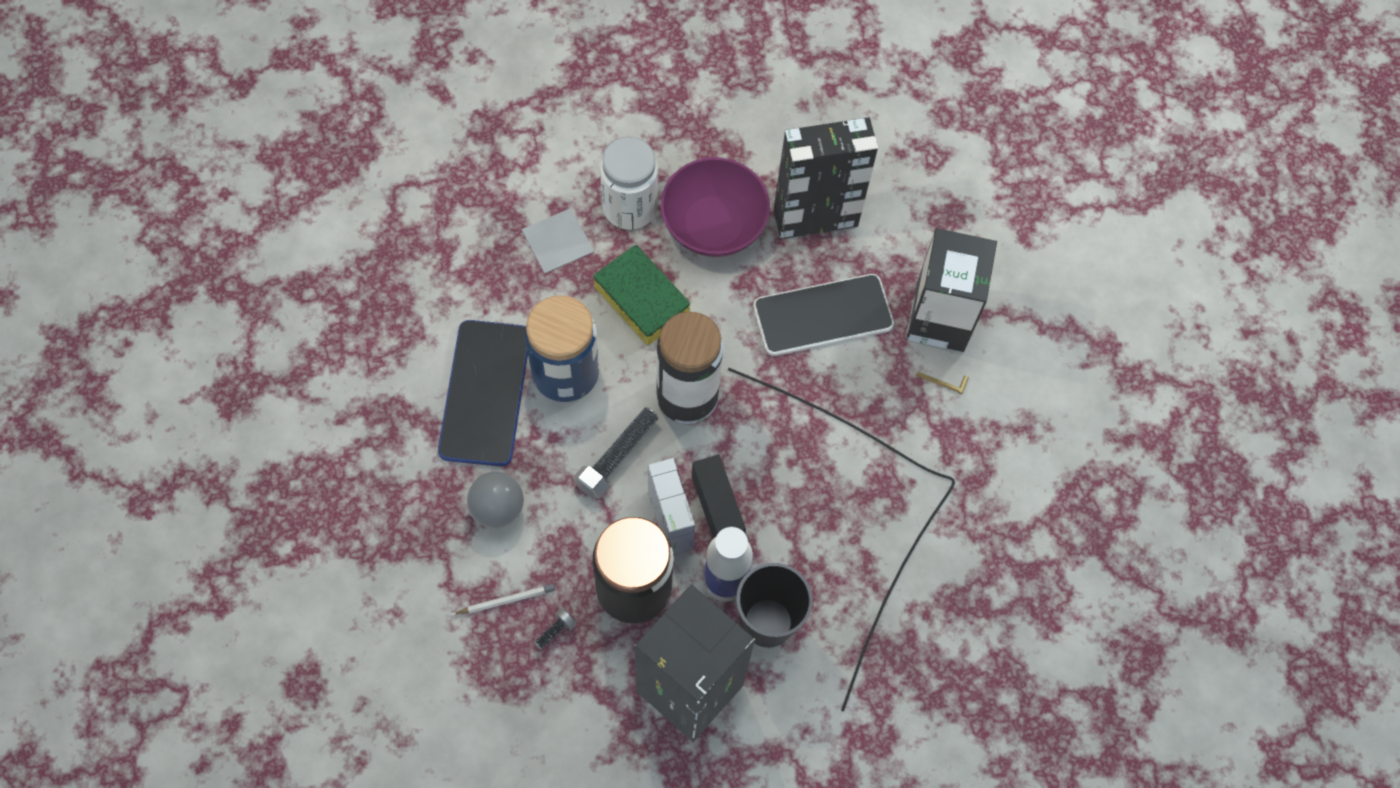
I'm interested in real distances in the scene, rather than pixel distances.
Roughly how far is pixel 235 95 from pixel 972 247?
2.762ft

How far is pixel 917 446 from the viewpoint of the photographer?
1.675m

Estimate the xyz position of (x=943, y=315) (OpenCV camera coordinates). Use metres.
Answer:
(0.250, -0.081, 1.648)

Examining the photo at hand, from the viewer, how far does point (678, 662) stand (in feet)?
4.543

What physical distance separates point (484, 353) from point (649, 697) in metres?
0.408

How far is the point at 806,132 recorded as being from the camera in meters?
1.618

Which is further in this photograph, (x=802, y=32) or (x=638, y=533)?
(x=802, y=32)

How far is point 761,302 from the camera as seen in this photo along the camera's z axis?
172.3 centimetres

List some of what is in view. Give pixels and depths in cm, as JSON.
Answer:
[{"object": "bowl", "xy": [715, 206], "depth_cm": 177.0}, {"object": "hex key", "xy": [945, 384], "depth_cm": 169.7}]

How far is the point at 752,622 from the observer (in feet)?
5.233

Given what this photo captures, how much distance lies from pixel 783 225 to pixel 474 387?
37.3 cm

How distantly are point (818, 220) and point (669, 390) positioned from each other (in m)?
0.277

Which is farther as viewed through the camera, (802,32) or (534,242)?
(802,32)

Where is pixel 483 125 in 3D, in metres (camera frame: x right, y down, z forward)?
(-0.243, -0.302, 1.805)

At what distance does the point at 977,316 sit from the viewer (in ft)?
5.358

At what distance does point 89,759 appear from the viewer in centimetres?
153.0

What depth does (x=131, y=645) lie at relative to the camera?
5.159 ft

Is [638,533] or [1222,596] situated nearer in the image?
[638,533]
